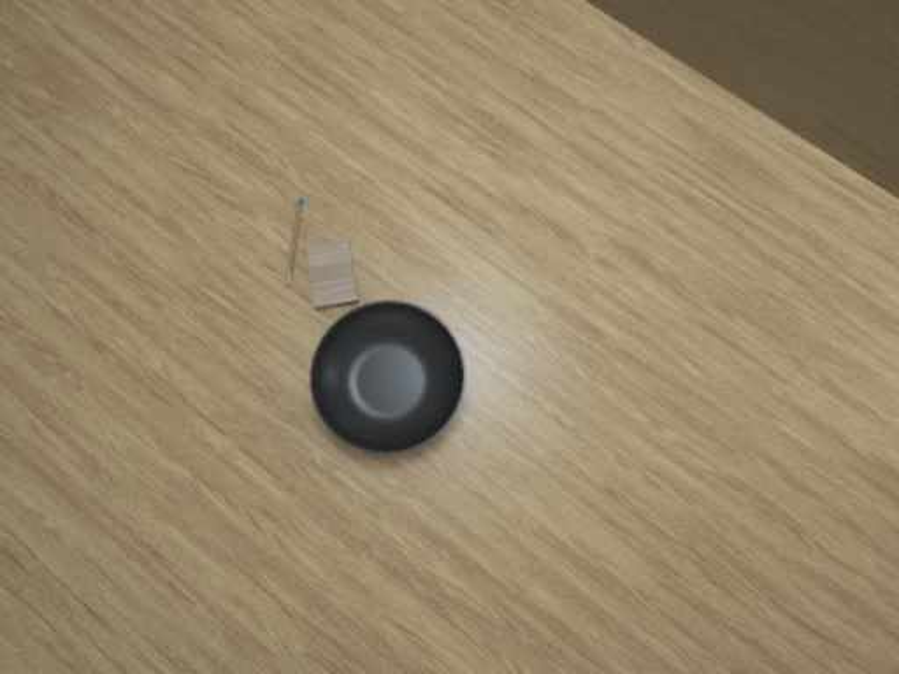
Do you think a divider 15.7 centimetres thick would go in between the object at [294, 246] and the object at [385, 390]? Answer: no
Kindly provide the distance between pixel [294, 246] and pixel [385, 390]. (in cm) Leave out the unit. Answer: 20.9
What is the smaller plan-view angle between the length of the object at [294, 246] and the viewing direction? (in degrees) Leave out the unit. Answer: 6
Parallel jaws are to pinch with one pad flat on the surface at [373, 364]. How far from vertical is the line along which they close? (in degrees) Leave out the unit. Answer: 0
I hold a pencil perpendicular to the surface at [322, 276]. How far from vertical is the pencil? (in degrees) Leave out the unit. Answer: 0
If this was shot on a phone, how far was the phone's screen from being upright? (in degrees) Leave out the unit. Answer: 76
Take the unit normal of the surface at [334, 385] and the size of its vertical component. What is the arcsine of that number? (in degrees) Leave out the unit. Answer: 54
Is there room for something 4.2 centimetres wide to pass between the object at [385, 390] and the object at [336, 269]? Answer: no
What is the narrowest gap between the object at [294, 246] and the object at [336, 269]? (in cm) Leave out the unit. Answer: 1.2
